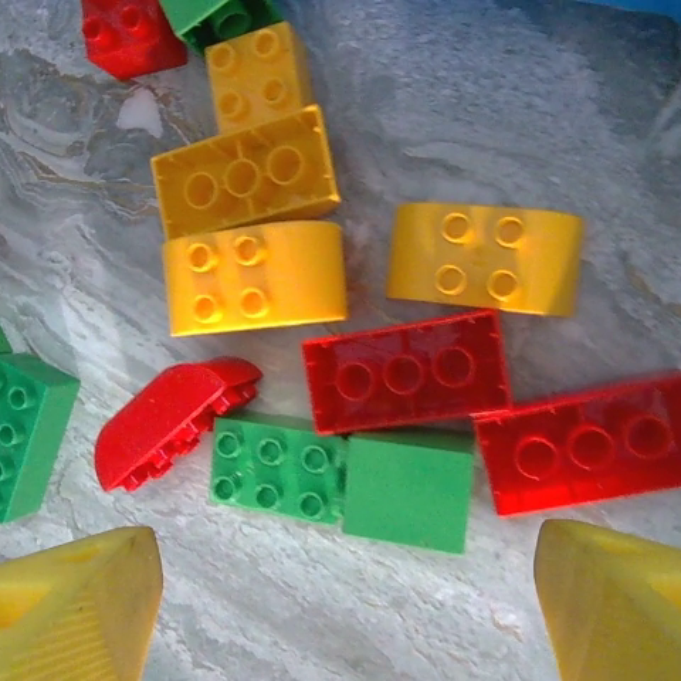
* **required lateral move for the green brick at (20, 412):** left
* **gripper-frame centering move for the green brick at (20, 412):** 13 centimetres left, 5 centimetres down
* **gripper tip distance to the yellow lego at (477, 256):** 11 centimetres
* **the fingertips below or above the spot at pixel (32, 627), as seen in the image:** above
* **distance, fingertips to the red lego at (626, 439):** 11 centimetres
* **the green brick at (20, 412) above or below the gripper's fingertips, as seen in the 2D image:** above
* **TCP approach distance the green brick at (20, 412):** 12 centimetres
